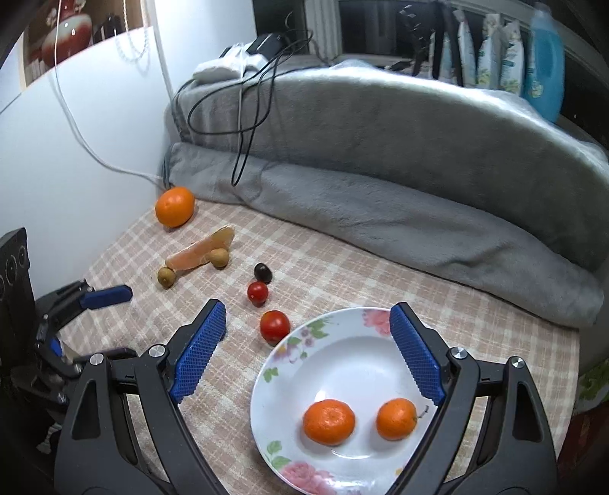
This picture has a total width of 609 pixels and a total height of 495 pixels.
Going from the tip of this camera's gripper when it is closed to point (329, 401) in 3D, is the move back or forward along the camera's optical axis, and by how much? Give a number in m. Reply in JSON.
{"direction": "forward", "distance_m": 0.023}

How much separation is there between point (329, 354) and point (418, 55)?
428mm

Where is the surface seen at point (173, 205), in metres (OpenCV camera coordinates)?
(-0.216, -0.058, 0.336)

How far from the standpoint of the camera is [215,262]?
0.937 ft

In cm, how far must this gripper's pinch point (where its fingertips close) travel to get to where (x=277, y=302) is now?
13.3

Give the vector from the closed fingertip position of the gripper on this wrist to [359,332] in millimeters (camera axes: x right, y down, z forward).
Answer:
(47, 47, 68)

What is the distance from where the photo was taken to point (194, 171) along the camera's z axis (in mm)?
412

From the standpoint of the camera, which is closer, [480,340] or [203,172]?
[480,340]

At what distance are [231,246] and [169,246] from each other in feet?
0.378

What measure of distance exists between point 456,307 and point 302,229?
0.227m

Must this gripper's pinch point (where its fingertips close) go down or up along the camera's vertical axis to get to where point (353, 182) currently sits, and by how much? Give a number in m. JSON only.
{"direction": "up", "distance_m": 0.108}

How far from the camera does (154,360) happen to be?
6.2cm

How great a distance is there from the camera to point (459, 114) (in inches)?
6.75

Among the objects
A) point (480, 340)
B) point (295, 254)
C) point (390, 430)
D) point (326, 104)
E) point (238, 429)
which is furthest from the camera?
point (295, 254)

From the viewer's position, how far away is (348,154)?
282mm

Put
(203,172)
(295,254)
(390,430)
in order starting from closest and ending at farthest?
(390,430) < (295,254) < (203,172)

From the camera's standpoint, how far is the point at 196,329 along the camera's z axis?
0.084 meters

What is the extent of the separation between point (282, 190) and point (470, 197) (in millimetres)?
244

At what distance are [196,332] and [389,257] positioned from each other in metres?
0.241

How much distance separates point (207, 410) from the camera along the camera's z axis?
0.166m

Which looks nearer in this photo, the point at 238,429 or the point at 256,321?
the point at 238,429

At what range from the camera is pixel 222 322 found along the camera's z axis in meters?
0.106

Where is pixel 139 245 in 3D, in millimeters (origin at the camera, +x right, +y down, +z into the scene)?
(-299, 10, 343)

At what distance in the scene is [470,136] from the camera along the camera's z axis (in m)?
0.178

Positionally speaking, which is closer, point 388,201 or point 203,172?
point 388,201

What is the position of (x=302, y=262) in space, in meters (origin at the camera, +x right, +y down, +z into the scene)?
(-0.004, 0.028, 0.290)

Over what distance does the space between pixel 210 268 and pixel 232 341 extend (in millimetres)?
113
